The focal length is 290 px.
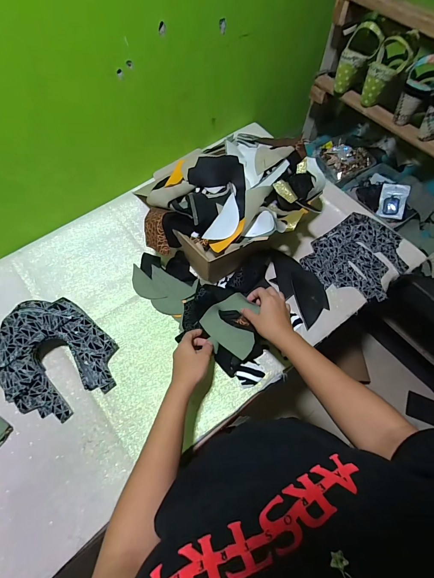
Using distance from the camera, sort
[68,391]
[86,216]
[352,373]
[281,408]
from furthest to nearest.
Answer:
1. [352,373]
2. [281,408]
3. [86,216]
4. [68,391]

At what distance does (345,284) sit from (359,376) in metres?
0.80

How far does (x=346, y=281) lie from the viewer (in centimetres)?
66.1

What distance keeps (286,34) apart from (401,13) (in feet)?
0.90

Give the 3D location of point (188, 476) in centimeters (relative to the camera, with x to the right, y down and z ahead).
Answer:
(-3.6, 23.6, 36.7)

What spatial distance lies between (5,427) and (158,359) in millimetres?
287

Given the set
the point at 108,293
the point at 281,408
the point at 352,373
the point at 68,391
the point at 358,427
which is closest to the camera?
the point at 358,427

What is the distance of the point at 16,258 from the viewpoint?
683mm

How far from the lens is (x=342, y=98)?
781 millimetres

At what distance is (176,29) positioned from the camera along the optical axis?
1.823 ft

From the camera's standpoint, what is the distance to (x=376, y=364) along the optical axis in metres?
1.28

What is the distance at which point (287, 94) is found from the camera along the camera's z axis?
878mm

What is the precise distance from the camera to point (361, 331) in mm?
1278

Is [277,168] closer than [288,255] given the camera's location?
Yes

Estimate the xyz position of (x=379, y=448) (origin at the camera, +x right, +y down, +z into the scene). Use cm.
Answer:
(19.0, 18.7, 34.0)

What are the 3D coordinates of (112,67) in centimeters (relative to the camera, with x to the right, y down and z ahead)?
(-19.6, -41.5, 54.4)

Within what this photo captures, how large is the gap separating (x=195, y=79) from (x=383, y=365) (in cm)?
130.1

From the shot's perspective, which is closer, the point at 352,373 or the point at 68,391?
the point at 68,391

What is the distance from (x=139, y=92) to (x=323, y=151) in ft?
1.96

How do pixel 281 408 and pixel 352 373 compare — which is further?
pixel 352 373

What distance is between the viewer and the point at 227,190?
1.982ft

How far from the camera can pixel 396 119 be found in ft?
2.30

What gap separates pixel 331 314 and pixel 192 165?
0.44 meters
